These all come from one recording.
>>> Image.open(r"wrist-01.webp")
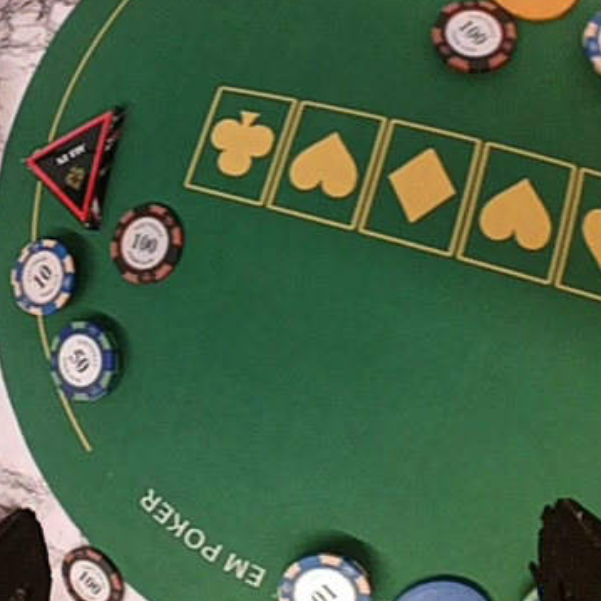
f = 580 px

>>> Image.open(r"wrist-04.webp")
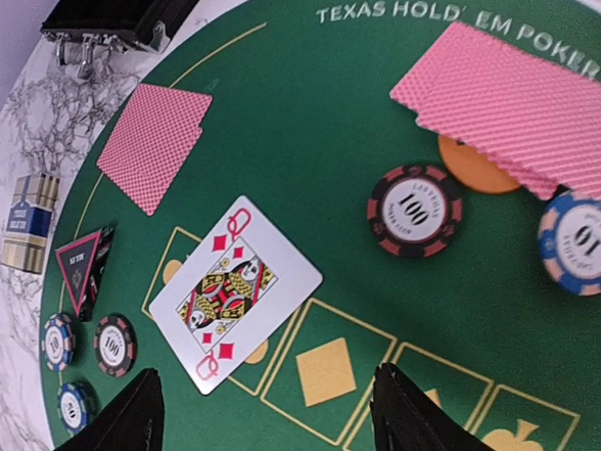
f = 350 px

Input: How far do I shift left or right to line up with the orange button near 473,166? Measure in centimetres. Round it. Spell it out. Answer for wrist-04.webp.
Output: Right nine centimetres
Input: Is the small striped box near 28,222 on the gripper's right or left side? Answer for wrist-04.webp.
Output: Left
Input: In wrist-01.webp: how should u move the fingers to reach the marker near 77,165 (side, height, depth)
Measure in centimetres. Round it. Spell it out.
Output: Left eleven centimetres, up zero centimetres and forward twenty-two centimetres
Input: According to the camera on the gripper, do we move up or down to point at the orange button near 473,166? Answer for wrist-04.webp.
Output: Up
